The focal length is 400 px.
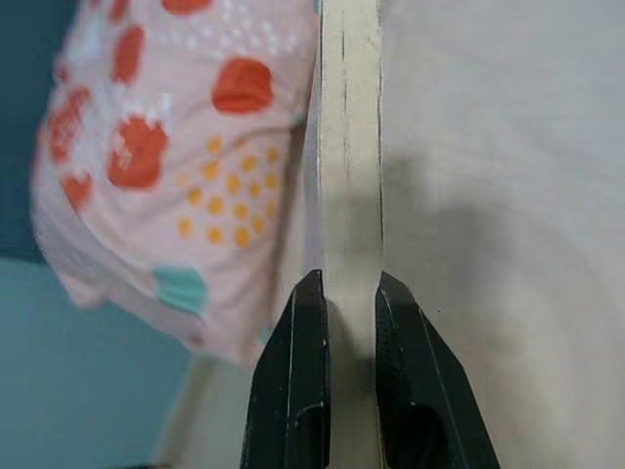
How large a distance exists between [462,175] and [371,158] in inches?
8.39

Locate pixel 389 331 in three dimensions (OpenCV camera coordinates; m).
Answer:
(0.016, 0.020, 0.082)

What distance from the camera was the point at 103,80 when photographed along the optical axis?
0.389 meters

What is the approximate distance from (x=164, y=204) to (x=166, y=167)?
0.110ft

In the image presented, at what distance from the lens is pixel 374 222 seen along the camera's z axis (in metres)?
0.092

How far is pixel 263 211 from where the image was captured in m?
0.401

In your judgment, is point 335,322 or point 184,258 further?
point 184,258

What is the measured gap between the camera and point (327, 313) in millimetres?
85

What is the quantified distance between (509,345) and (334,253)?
190 mm

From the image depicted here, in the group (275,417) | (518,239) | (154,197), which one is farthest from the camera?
(154,197)

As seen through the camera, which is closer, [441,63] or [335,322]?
[335,322]

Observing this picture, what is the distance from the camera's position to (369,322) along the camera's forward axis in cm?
9.0

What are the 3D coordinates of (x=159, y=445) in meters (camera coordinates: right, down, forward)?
(-0.378, 0.520, 0.983)

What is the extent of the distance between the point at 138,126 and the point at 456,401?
1.222 feet

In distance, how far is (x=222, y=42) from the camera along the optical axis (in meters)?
0.381

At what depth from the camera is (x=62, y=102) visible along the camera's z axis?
427mm

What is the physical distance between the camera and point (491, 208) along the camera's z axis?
10.44 inches

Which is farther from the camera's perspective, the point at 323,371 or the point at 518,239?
the point at 518,239

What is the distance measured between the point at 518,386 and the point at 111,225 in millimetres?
337

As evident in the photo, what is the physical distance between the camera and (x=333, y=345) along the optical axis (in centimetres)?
8.9

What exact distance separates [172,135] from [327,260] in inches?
12.44

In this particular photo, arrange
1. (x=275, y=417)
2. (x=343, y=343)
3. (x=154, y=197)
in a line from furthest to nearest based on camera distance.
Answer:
(x=154, y=197), (x=343, y=343), (x=275, y=417)

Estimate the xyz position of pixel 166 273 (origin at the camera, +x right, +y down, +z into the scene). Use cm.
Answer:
(-13.2, 3.5, 35.9)
